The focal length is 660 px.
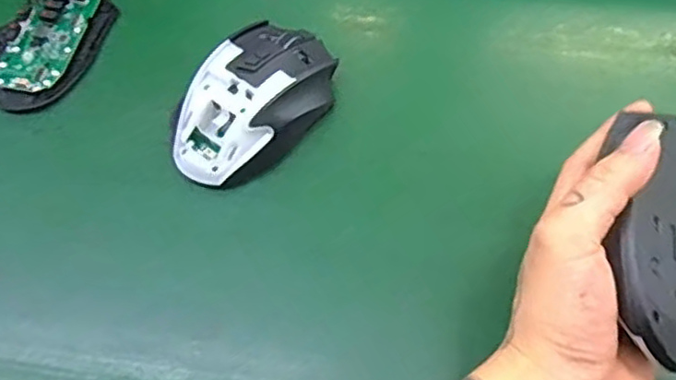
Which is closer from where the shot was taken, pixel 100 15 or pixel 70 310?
pixel 70 310

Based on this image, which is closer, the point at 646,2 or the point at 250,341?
the point at 250,341

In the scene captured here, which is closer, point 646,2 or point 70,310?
point 70,310

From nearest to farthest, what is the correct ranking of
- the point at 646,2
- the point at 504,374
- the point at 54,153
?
the point at 504,374, the point at 54,153, the point at 646,2

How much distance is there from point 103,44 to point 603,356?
0.362 m

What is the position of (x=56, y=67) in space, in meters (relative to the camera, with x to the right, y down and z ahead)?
(-0.184, -0.080, 0.428)

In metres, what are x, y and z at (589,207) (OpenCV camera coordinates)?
(0.100, 0.007, 0.262)

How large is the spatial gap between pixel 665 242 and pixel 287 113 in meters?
0.211

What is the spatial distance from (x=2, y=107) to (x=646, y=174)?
1.236 ft

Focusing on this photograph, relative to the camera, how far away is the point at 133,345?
35.4cm

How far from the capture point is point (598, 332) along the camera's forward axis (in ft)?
0.851

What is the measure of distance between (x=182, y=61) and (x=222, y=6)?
2.02 inches

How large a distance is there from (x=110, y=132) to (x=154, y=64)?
5.7 cm

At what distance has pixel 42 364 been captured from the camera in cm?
35.0

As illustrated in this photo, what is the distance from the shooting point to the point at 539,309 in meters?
0.267

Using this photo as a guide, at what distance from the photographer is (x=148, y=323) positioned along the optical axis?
0.360 m

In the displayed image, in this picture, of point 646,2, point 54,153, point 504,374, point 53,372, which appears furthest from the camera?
point 646,2

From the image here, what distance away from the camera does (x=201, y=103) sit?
0.383 meters

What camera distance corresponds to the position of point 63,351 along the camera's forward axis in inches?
13.94

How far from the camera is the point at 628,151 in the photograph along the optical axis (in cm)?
26.6

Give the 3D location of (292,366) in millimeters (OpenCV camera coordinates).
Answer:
(-24, 91, 347)

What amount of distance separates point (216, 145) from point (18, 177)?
0.127 m

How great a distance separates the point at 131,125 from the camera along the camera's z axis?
42.0cm
